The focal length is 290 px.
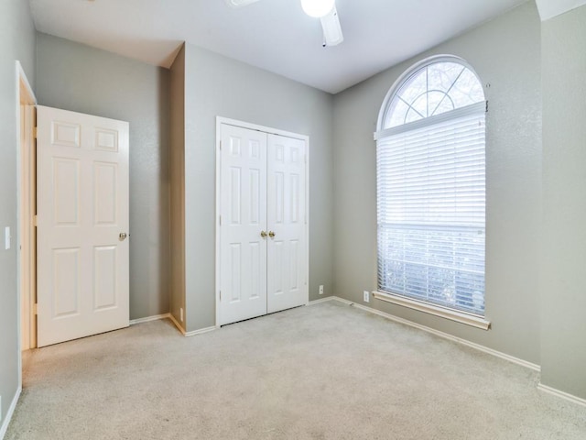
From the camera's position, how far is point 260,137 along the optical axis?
330 cm

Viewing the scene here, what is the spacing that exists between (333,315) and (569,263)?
84.9 inches

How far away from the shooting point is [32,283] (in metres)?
2.52

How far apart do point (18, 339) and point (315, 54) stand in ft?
11.1

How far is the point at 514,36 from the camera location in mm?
2293

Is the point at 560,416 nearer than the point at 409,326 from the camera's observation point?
Yes

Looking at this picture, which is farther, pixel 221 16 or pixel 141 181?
pixel 141 181

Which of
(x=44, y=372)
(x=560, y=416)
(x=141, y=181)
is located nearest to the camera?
(x=560, y=416)

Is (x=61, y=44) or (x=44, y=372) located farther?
(x=61, y=44)

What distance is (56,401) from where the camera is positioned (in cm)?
179

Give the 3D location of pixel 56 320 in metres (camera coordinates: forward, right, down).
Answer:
(2.60, -2.14, 0.91)

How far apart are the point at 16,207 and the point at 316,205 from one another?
2.91 m

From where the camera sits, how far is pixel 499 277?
241cm

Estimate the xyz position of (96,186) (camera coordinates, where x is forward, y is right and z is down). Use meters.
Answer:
(2.78, -1.91, -0.32)

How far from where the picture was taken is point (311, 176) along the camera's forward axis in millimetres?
3818

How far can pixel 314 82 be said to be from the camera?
3.65m

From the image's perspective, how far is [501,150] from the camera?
7.79 ft

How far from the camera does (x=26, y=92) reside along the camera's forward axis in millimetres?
2193

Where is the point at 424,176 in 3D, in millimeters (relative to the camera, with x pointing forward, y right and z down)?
(2939, 1346, -446)

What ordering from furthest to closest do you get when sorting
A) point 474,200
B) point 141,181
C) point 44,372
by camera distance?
point 141,181, point 474,200, point 44,372

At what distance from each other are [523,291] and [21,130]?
4344mm

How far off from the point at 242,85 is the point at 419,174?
7.01 feet

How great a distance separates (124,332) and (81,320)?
390 millimetres
